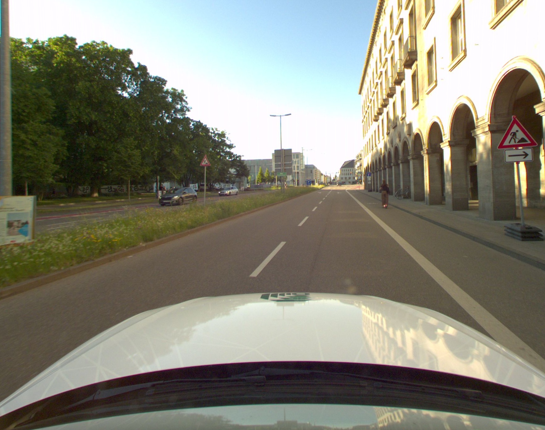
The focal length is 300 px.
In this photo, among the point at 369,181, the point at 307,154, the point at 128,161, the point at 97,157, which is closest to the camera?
the point at 128,161

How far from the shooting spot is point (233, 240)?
8114mm

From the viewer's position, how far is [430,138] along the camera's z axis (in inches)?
668

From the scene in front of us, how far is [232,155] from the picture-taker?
226 ft

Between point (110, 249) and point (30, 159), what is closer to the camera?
point (110, 249)

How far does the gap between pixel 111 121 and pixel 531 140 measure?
34.1 metres

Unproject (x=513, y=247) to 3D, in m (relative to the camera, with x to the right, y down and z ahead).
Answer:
(5.18, 0.67, 6.42)

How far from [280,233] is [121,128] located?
29.6 meters

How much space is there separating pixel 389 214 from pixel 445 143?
174 inches

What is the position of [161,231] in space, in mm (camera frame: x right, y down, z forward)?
(-3144, 441, 8748)

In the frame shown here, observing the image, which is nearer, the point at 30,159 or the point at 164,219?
the point at 164,219

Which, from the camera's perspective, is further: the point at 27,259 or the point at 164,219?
the point at 164,219

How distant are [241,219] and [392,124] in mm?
21594

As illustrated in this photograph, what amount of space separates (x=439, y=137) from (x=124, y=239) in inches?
675

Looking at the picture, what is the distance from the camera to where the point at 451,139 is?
13.6 m

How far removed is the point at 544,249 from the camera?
604 cm

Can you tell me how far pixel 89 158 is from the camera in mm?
34058

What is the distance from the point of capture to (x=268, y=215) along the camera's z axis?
13874 mm

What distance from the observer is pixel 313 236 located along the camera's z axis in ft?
28.3

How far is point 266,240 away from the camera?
26.3 ft

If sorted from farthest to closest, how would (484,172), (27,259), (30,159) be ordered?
1. (30,159)
2. (484,172)
3. (27,259)

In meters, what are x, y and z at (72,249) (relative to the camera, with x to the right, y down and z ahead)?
(-3.73, 0.62, 5.85)

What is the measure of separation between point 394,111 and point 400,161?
18.1 feet
